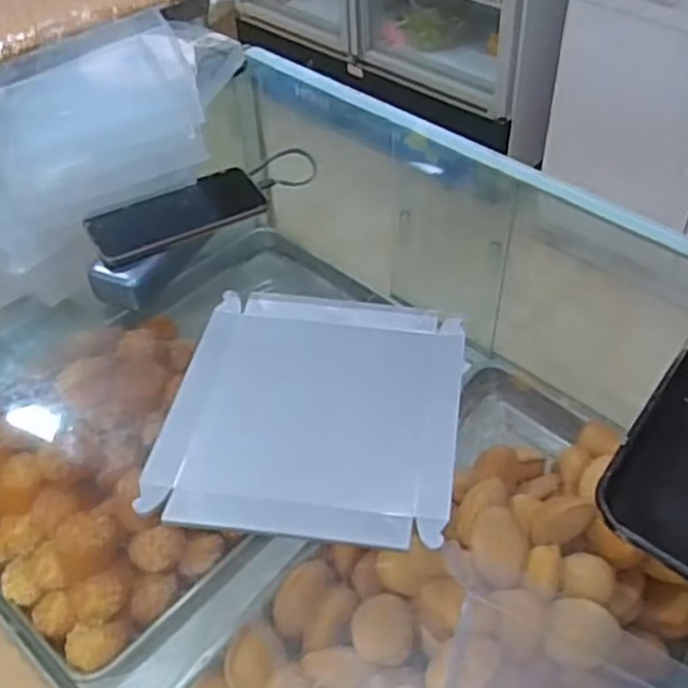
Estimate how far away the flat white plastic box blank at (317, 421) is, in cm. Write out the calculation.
Endpoints: (141, 471), (451, 507)
Actual span: about 25.4 cm
Span in the image = sqrt((451 - 141)^2 + (507 - 471)^2) = 312 px
Focal length: about 750 px
Depth = focal length * actual span / span in the image = 750 * 25.4 / 312 = 61.1 cm
